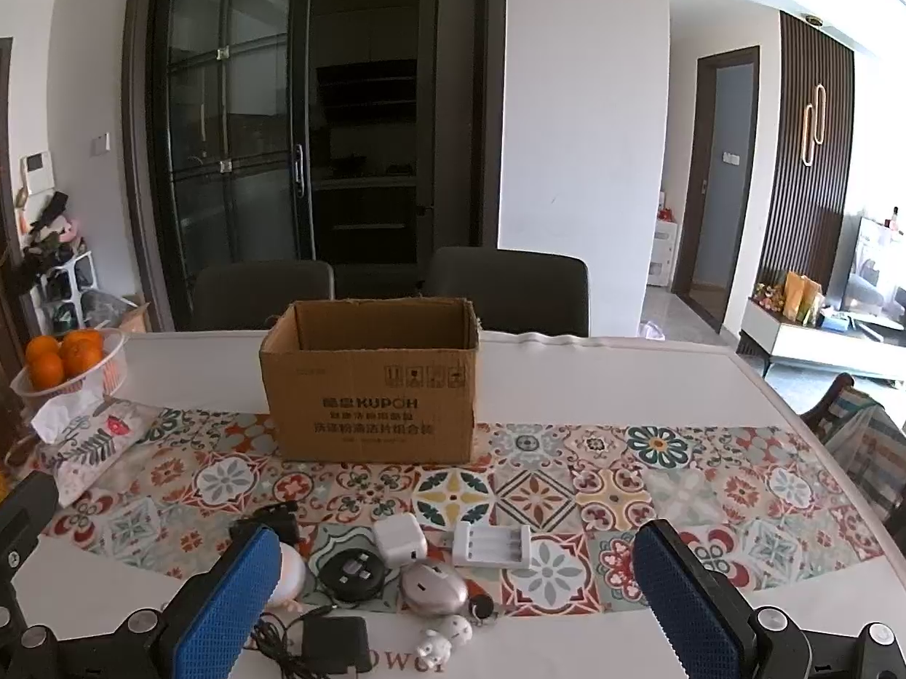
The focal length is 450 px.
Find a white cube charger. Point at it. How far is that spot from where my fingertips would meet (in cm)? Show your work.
Where the fingertips would meet: pixel (458, 522), depth ≈ 12.9 cm
White cube charger: pixel (402, 543), depth ≈ 38.7 cm
Ahead = object depth - fingertip depth = 38.7 - 12.9 = 25.8 cm
Right of the fingertips ≈ -4.9 cm
Down from the fingertips ≈ 9.3 cm
Total distance = sqrt(ahead^2 + right^2 + down^2) = sqrt(25.8^2 + (-4.9)^2 + 9.3^2) = 27.9 cm
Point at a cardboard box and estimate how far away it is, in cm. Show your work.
Pixel: (365, 379)
Edge pixels: (263, 380), (475, 380)
Size in the image = 475 - 263 = 212 px
Physical size ≈ 22.5 cm
Depth = focal length * physical size / size in the image = 450 * 22.5 / 212 = 47.8 cm
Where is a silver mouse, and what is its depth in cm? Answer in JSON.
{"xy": [434, 589], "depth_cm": 34.6}
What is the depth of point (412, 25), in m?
1.39
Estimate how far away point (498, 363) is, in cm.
73.9
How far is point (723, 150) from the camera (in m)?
2.81
